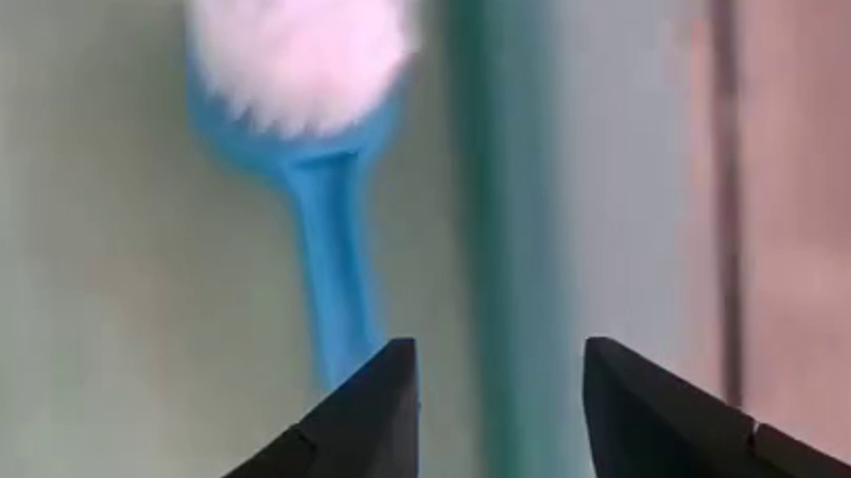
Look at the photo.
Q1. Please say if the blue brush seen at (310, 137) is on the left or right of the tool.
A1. Confirmed: left.

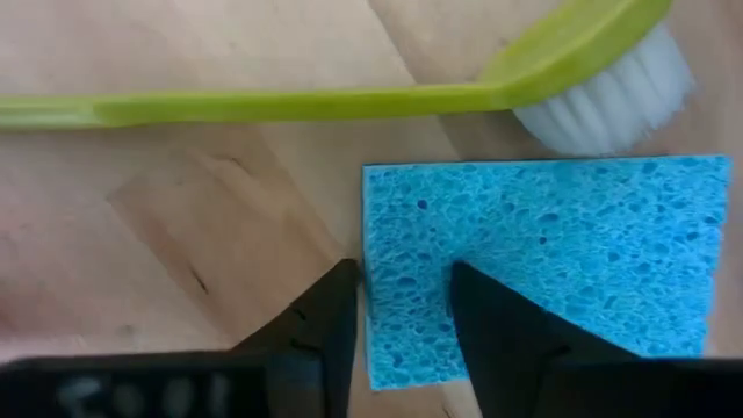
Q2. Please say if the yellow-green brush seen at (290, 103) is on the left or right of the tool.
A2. Confirmed: left.

